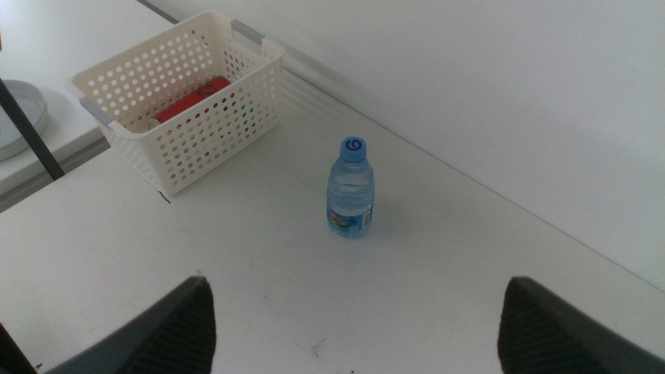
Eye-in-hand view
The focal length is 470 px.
1. Let me check the distance from the spot at (22, 341) to the spot at (613, 183). Report lengths in inches. Tell me briefly.
Estimated: 29.3 inches.
2. In the actual world, the spot at (294, 112) is how far from the spot at (452, 88)? Report lengths in inches. Tell me briefly.
Looks like 11.5 inches.
3. I'm trying to tell which is farther from the camera, the spot at (22, 341) or the spot at (452, 88). Tell me briefly.
The spot at (452, 88) is further away.
4. The spot at (361, 202) and the spot at (391, 203): distance? Report lengths in inches. Tell me briefly.
It comes to 4.8 inches.
5. Camera-to-spot at (294, 112) range? Report lengths in inches. Tell me briefly.
The camera is 33.0 inches from the spot at (294, 112).
6. Give the depth of the spot at (613, 183) relative to the camera. Report lengths in inches. Tell me briefly.
I'd say 23.0 inches.
7. The spot at (361, 202) and the spot at (391, 203): which of them is farther from the lens? Tell me briefly.
My answer is the spot at (391, 203).
8. 30 inches: is the spot at (43, 317) farther than that from the camera? Reply YES or NO.
NO
